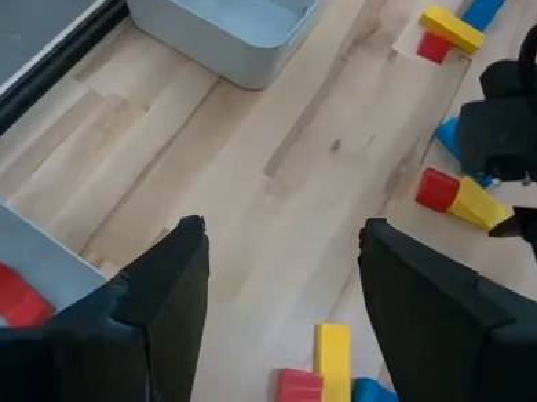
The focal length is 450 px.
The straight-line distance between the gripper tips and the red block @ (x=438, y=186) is 0.359 m.
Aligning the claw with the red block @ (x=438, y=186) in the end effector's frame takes 0.173 m right and 0.114 m down.
